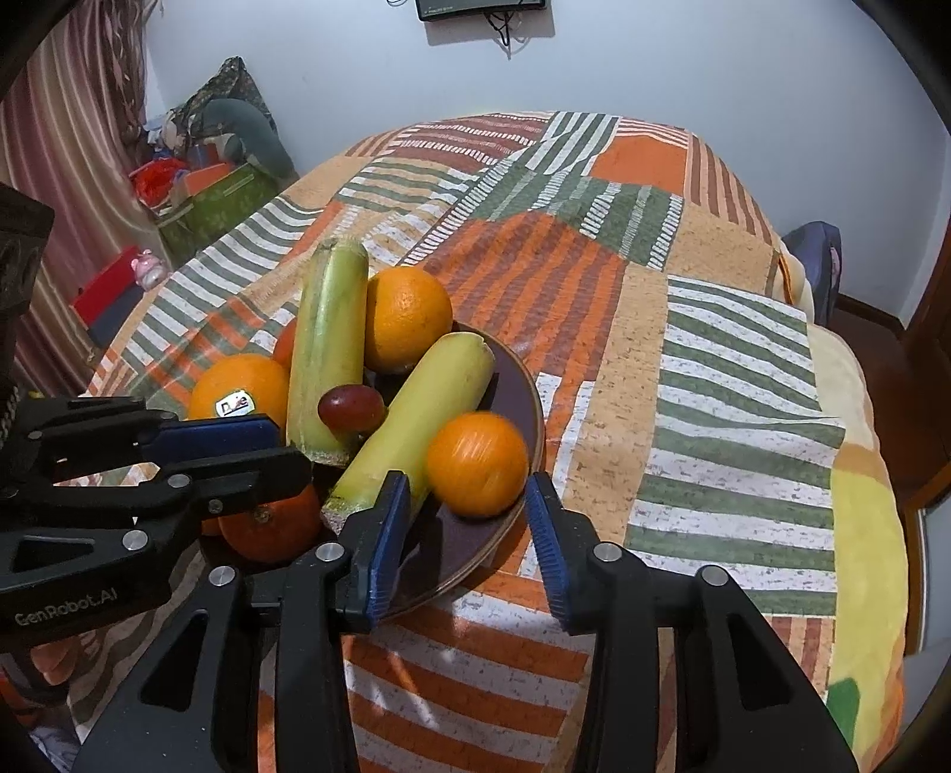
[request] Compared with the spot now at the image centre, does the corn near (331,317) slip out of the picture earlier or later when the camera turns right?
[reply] earlier
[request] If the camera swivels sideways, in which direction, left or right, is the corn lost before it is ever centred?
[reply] right
